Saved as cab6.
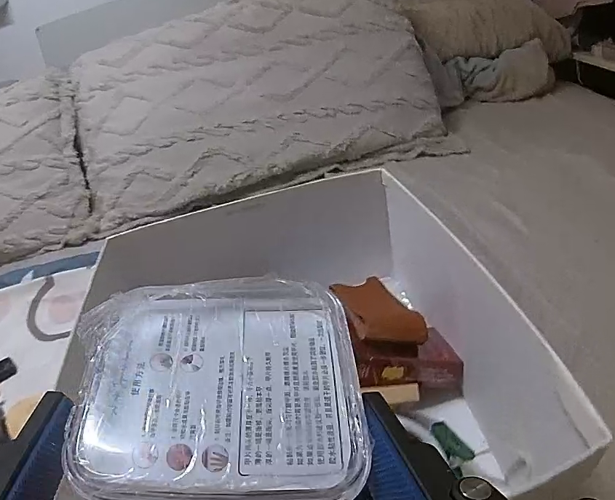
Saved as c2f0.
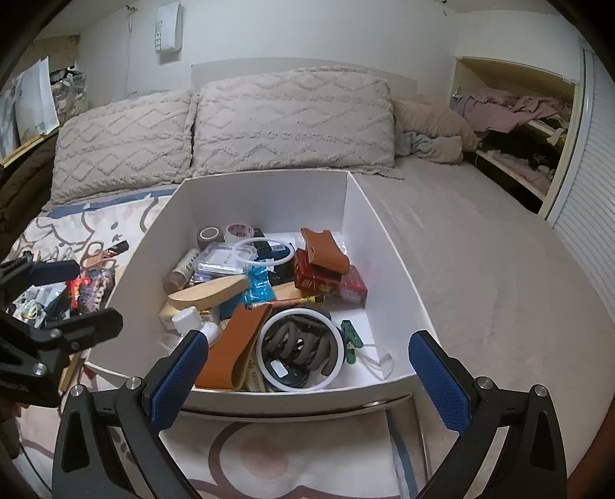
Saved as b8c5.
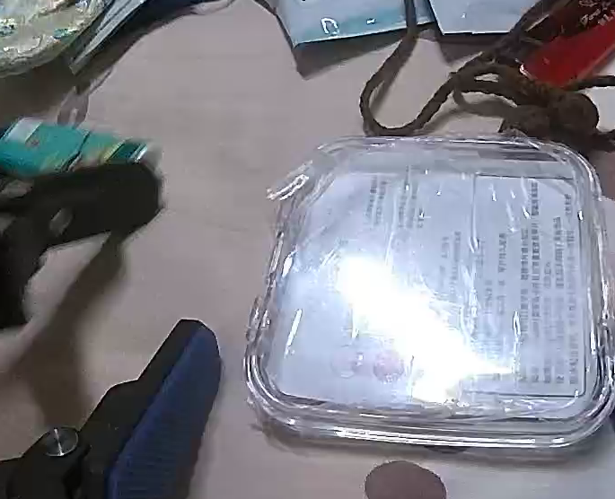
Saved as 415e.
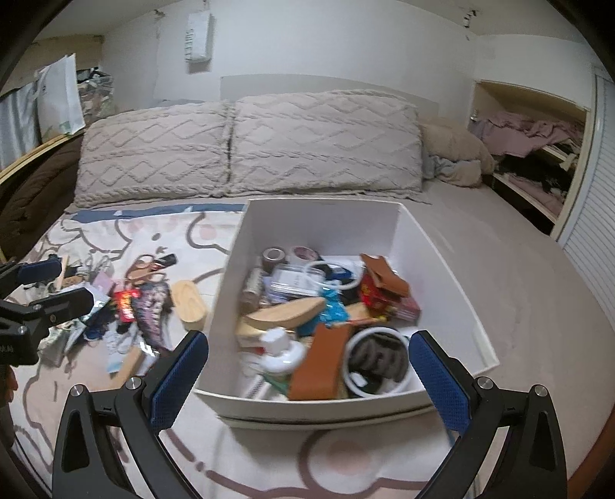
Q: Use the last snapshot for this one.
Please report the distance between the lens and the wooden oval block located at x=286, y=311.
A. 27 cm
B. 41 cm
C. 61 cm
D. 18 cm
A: A
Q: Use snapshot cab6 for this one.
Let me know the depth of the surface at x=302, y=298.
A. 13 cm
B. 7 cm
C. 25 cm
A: A
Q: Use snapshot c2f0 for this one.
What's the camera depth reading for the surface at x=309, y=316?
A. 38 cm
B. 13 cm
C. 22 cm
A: C
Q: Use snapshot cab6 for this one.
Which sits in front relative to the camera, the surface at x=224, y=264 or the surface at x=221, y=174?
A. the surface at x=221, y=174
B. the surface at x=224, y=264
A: B
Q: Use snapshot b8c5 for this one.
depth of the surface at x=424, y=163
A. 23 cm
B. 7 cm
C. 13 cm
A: C
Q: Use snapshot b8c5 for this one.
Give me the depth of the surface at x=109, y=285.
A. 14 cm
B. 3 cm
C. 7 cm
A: A
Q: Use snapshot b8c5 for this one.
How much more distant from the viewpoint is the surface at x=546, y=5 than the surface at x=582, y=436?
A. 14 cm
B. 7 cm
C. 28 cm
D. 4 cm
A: B
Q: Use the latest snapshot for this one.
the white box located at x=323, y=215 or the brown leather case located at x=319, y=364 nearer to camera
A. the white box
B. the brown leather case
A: B
